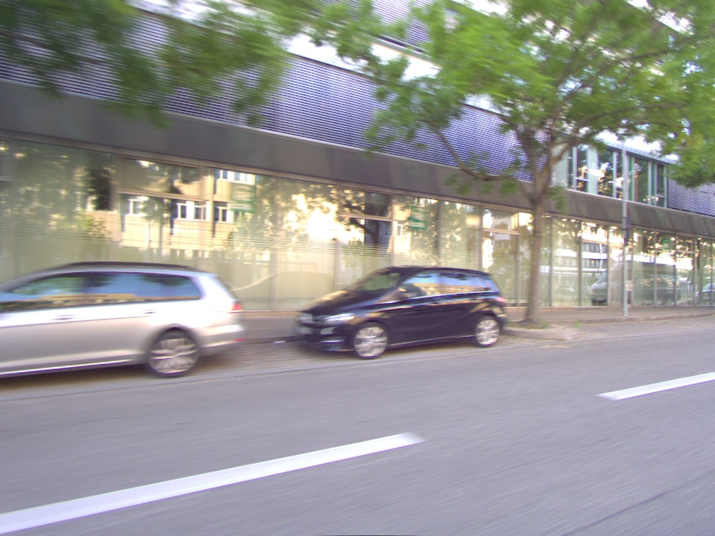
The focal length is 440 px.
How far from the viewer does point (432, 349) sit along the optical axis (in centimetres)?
814

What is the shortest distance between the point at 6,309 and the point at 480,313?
7412mm

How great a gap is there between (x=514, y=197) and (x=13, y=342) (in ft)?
46.7

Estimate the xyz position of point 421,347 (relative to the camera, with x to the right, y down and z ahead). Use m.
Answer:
(1.21, 1.45, 8.31)

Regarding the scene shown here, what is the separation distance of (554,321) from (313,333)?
683 centimetres

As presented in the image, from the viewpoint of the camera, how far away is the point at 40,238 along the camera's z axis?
942 cm

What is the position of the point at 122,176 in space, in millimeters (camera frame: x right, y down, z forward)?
(-5423, -2039, 10377)

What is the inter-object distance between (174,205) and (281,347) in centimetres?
987

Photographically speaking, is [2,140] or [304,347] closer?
[304,347]

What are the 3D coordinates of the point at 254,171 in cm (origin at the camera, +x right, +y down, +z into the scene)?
(-271, -244, 1173)

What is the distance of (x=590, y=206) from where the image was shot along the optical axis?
54.8 ft

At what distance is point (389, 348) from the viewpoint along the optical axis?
26.8ft

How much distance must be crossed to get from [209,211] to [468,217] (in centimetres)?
993

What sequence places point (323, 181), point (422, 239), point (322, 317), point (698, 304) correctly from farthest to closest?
point (698, 304) → point (422, 239) → point (323, 181) → point (322, 317)

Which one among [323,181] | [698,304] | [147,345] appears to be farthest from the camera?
[698,304]

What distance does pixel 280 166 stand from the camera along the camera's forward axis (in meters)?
11.6

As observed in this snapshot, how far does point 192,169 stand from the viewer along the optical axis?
11.5 meters

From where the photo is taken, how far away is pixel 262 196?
39.1ft

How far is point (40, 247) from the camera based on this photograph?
30.9 feet

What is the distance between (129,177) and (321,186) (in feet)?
15.9

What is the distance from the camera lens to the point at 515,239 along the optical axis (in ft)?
52.6

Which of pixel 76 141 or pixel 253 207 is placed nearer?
pixel 76 141

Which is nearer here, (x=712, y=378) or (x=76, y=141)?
(x=712, y=378)
